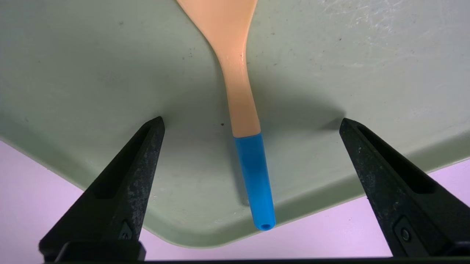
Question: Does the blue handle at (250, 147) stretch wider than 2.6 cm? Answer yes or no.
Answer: no

